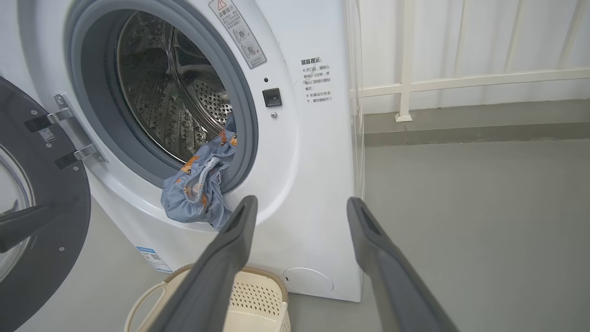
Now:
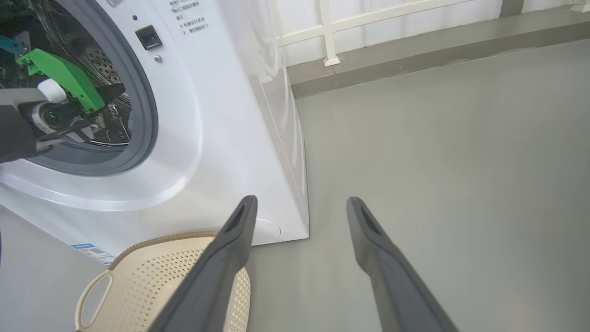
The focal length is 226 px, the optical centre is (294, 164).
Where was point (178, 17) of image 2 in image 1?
[307, 88]
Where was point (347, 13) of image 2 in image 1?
[426, 75]
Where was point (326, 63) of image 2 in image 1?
[397, 119]
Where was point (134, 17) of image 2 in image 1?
[266, 79]
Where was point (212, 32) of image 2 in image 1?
[333, 104]
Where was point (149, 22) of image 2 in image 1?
[277, 85]
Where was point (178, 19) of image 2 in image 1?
[307, 89]
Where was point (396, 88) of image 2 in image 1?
[471, 156]
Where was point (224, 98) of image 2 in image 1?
[324, 158]
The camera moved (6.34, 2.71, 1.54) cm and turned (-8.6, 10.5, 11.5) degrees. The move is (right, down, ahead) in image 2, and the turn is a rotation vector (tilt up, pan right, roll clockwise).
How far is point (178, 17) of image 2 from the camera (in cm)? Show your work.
Same point in image 1: (307, 88)
Lens distortion: small
Corrected for the turn = (307, 88) rotated by (8.6, -10.5, -11.5) degrees = (245, 50)
Disparity in x = 245 − 178 = 67 px
Pixels from centre = 245 − 294 = -49 px
Depth = (focal length × move right − pixels from centre × move ahead) ÷ disparity = (226 × 6.34 − (-49) × 1.54) ÷ 67 = (1432.84 − (-75.46)) ÷ 67 = 1508.3 ÷ 67 = 22.5 cm
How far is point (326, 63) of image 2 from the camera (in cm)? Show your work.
Same point in image 1: (397, 119)
Lens distortion: small
Corrected for the turn = (397, 119) rotated by (8.6, -10.5, -11.5) degrees = (340, 71)
Disparity in x = 340 − 326 = 14 px
Pixels from centre = 340 − 294 = 46 px
Depth = (focal length × move right − pixels from centre × move ahead) ÷ disparity = (226 × 6.34 − 46 × 1.54) ÷ 14 = (1432.84 − 70.84) ÷ 14 = 1362 ÷ 14 = 97.3 cm
